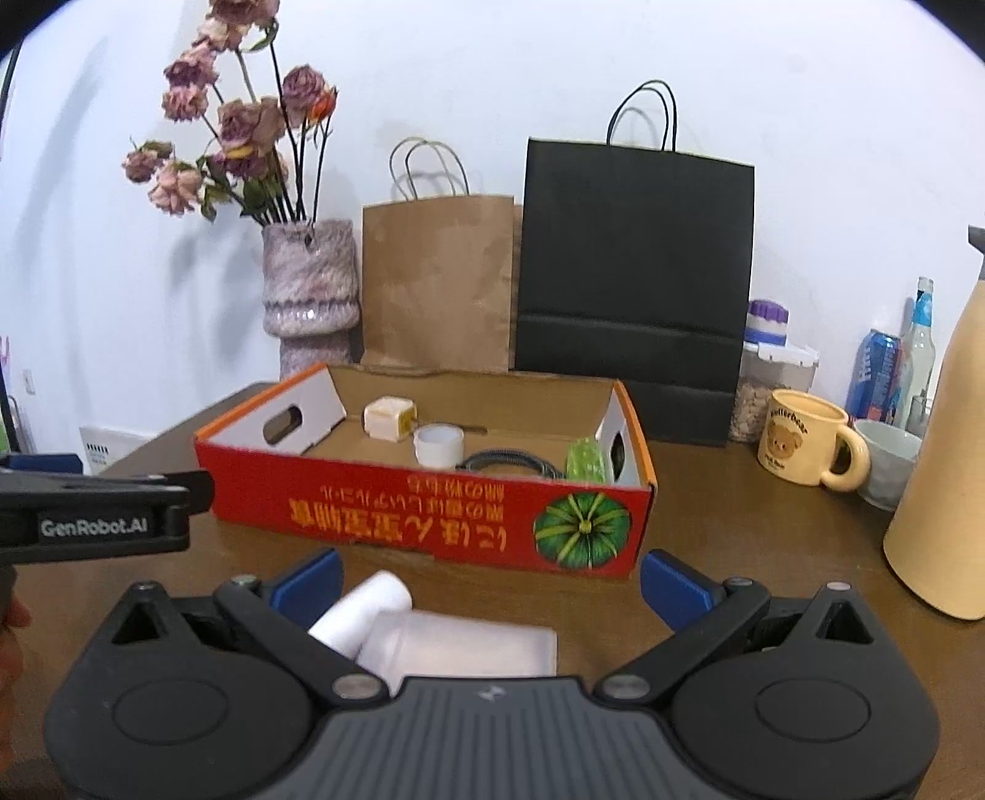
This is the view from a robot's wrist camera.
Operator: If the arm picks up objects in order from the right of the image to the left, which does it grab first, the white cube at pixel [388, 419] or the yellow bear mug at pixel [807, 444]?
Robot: the yellow bear mug
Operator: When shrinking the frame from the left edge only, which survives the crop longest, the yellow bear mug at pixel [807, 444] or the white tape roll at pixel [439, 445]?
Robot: the yellow bear mug
